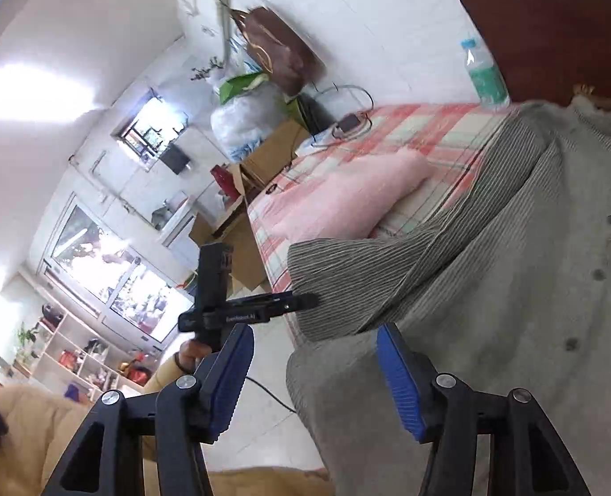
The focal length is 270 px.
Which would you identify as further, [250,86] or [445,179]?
[250,86]

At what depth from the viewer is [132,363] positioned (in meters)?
2.42

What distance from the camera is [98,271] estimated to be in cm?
233.4

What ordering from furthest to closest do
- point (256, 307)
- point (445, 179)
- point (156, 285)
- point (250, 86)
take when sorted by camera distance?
1. point (156, 285)
2. point (250, 86)
3. point (445, 179)
4. point (256, 307)

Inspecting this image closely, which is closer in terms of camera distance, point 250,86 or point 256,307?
point 256,307

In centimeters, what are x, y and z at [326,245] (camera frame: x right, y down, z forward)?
(2.3, -0.3, 30.4)

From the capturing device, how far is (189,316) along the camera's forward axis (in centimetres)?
30.0

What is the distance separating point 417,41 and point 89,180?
9.135 feet

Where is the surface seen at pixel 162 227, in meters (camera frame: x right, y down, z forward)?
(-1.348, -0.201, 2.341)

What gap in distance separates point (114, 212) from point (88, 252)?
0.60 m

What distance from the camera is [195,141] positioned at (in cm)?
215.8

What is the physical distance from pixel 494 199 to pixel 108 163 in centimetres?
280.1

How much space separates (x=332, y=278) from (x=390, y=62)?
672 millimetres

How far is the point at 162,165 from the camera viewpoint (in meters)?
2.17

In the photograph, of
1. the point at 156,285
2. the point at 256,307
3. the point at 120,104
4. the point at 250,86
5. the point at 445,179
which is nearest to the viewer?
the point at 256,307

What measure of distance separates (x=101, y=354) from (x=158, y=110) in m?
2.50

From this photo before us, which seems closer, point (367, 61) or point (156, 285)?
point (367, 61)

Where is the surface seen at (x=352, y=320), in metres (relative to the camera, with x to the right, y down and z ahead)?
(0.049, 0.076, 0.279)

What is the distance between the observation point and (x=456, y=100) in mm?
531

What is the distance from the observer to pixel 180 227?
7.295 ft

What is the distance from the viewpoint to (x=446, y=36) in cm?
38.8

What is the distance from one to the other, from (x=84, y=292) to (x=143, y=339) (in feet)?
2.94

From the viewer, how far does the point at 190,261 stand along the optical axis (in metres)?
2.29
